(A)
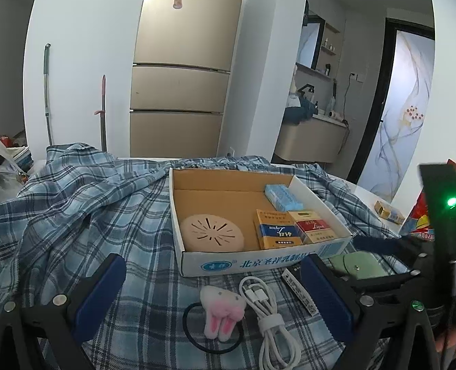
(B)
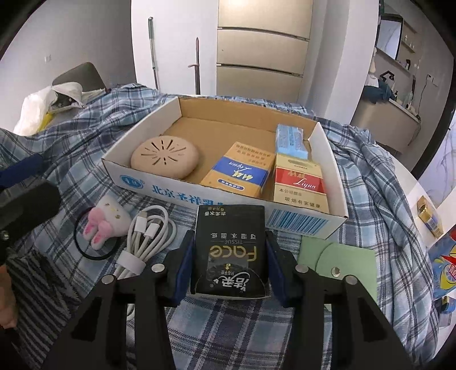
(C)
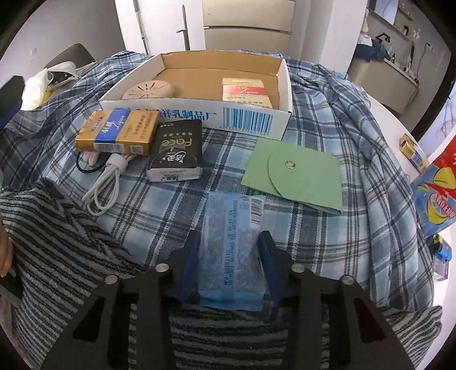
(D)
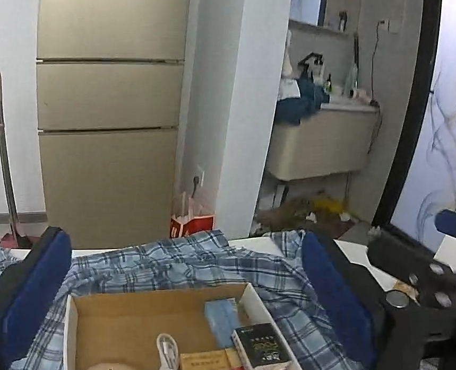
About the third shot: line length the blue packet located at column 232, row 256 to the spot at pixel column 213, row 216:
3 cm
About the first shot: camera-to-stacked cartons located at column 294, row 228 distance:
28 cm
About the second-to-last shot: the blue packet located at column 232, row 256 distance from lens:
10 cm
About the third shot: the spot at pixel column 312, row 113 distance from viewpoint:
21 cm
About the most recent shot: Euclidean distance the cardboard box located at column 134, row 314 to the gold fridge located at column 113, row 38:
89 cm
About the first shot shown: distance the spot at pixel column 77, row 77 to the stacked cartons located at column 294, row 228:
161 cm
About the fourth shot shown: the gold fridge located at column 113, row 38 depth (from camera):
94 cm
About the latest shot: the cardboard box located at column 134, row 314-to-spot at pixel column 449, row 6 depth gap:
99 cm
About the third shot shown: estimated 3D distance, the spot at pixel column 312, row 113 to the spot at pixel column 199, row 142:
17 cm
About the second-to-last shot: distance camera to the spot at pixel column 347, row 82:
20 cm
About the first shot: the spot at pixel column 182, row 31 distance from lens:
83 cm
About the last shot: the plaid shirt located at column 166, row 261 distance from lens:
50 cm
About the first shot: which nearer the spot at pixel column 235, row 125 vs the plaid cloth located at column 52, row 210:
the plaid cloth located at column 52, row 210
